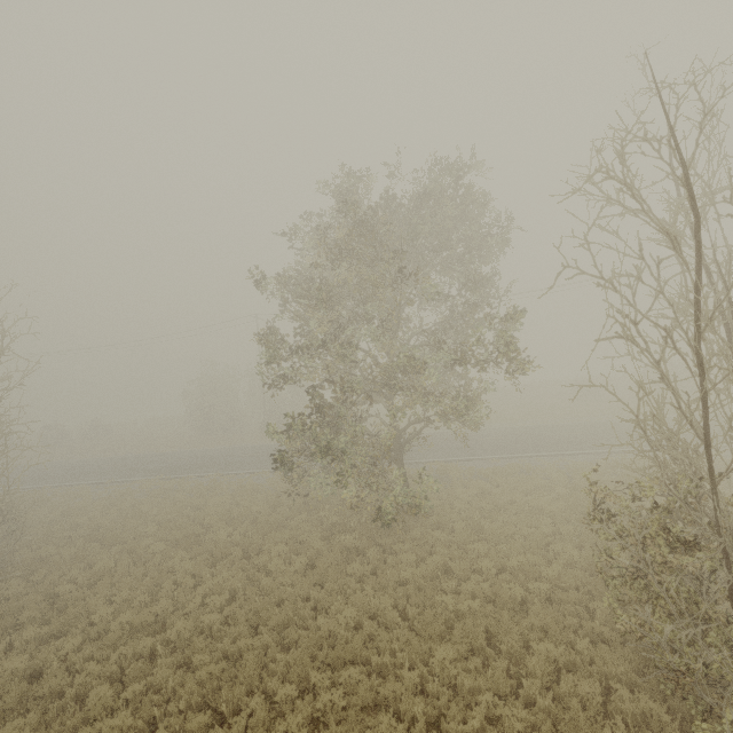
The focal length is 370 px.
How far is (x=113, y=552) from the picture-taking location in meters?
14.8

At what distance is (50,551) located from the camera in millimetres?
15031

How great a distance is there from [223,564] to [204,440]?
972 inches

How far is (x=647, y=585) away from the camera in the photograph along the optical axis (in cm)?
725

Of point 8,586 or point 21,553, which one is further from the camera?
point 21,553

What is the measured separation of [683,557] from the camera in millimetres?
6012

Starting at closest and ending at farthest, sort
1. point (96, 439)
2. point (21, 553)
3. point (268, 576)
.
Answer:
point (268, 576)
point (21, 553)
point (96, 439)

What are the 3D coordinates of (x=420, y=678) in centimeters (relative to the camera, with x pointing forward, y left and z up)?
(786, -117, -670)

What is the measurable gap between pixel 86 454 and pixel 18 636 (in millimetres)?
31549

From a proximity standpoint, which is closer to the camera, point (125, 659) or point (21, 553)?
point (125, 659)

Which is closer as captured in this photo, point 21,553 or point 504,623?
point 504,623

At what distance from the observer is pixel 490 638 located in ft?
29.2

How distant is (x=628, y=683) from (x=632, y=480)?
11.2 metres

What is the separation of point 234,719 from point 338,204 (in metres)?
14.1

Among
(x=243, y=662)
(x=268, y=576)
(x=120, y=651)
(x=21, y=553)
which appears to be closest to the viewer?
(x=243, y=662)

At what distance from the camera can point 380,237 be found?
12008 millimetres

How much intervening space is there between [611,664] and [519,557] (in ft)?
11.2

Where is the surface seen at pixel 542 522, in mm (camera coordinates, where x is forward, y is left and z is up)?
(13523, -6487, -5769)

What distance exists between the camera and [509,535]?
13.0 metres

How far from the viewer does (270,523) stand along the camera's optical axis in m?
15.5

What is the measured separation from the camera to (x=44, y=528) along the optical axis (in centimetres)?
1795

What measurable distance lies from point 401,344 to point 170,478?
19630mm
